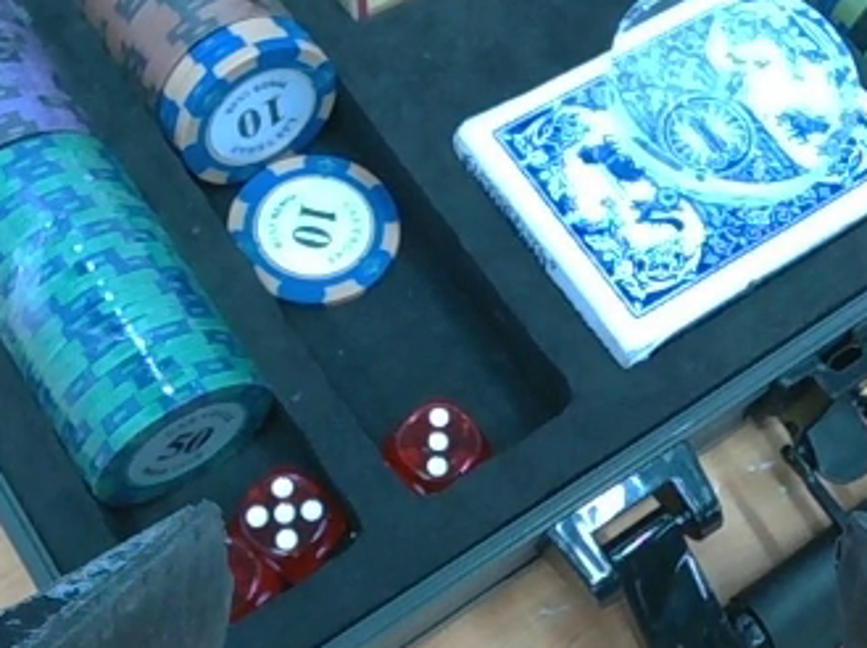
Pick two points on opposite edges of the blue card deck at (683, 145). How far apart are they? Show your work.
True size ~ 6.5 cm
Edge pixels: (612, 39), (770, 276)
Size in the image = sqrt((770 - 612)**2 + (276 - 39)**2) = 285 px
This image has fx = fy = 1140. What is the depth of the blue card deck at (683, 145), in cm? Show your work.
Distance = focal length * true size / size in the image = 1140 * 6.5 / 285 = 26.0 cm
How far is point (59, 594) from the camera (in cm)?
11.0
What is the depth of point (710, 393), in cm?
24.2
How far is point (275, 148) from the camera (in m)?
0.268
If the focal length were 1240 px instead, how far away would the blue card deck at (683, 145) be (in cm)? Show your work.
Distance = focal length * true size / size in the image = 1240 * 6.5 / 285 = 28.3 cm
